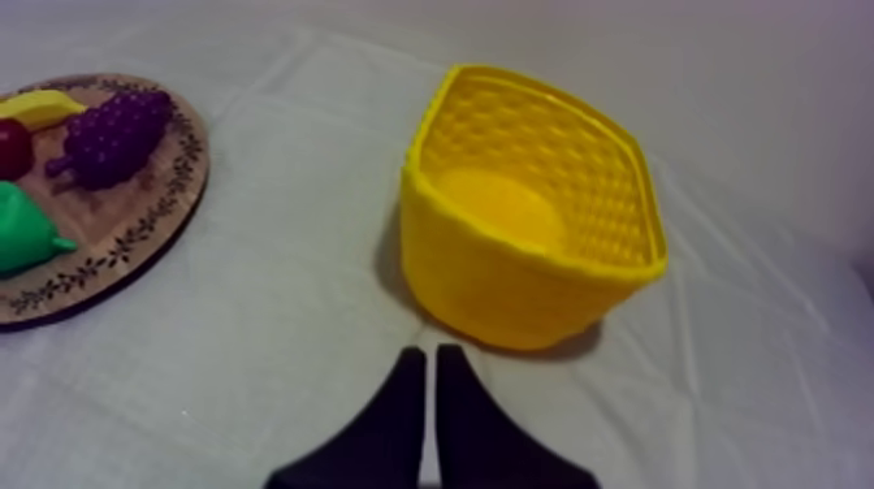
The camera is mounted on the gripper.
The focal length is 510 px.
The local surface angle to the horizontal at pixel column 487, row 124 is 83 deg.
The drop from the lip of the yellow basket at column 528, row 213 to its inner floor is 10.6 centimetres.
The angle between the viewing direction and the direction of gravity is 45 deg.
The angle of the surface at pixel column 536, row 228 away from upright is 89 deg.
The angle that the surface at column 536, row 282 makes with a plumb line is 6 deg.
